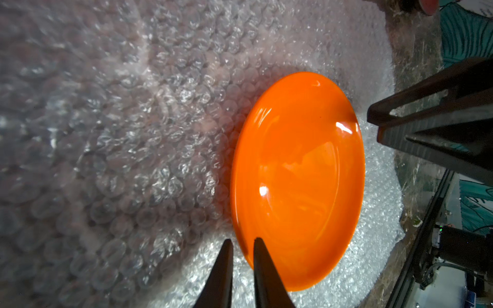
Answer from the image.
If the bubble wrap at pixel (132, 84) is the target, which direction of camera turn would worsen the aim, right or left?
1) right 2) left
1
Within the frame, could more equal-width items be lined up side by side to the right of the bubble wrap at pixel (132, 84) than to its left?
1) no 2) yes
2
